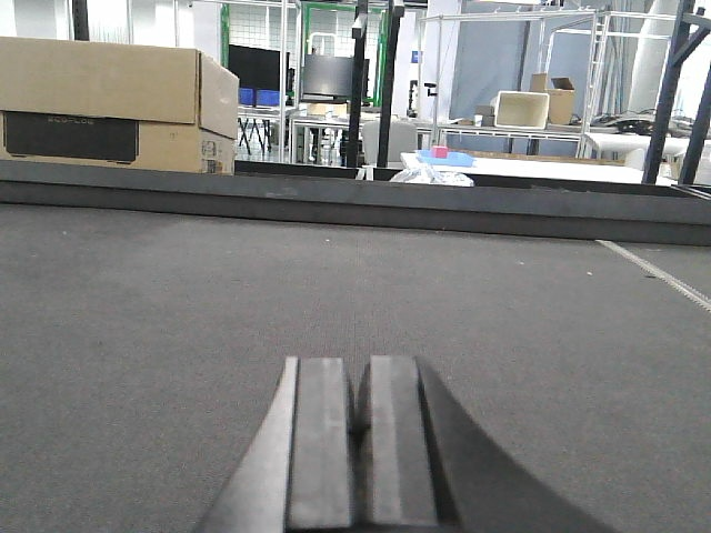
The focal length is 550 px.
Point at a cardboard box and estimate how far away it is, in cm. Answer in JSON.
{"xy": [104, 104], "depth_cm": 96.6}
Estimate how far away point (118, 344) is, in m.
0.508
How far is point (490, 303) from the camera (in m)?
0.661
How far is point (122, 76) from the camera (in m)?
0.955
